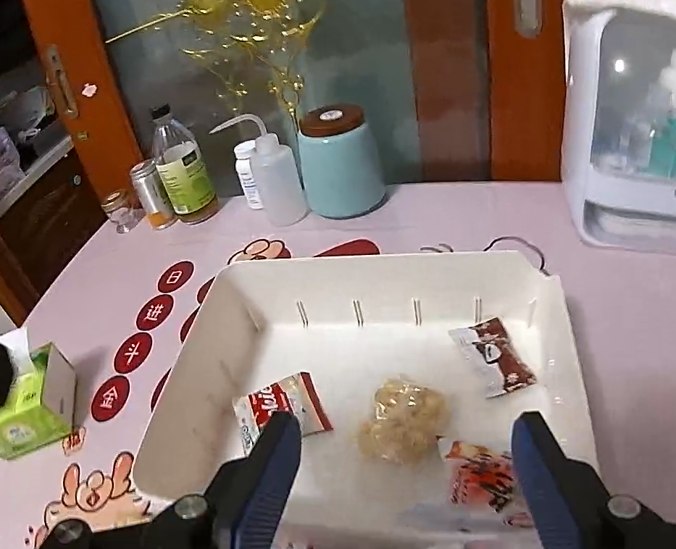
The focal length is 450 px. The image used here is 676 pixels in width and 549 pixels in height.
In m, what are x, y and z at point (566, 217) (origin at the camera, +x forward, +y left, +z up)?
(0.523, -0.297, 0.079)

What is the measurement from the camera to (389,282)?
16.11 inches

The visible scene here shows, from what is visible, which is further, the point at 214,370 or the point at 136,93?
the point at 136,93

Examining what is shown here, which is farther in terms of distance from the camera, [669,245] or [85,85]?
[85,85]

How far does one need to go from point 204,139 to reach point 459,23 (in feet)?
1.479

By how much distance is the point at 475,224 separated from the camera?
54.6 cm

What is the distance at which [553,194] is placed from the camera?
56.8 centimetres

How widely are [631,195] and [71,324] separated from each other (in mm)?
749

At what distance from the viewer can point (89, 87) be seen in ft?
2.133

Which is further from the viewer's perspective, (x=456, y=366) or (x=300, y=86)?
(x=300, y=86)

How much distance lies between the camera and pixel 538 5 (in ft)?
1.483

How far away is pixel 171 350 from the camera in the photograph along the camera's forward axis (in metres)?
0.487

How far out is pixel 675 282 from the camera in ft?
1.314

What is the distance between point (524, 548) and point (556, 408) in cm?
11.4

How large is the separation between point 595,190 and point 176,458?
479 millimetres

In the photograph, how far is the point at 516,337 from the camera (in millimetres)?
395

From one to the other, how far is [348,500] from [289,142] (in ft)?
1.783

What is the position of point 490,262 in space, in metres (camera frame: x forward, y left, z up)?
(0.372, -0.133, 0.011)

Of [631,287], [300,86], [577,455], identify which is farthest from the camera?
[300,86]

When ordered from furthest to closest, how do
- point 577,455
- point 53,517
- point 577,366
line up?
point 53,517 → point 577,366 → point 577,455

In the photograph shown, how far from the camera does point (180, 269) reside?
1.996ft

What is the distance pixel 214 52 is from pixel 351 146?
0.293m

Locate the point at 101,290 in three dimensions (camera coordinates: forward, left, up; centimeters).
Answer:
(61.9, 36.9, -1.8)
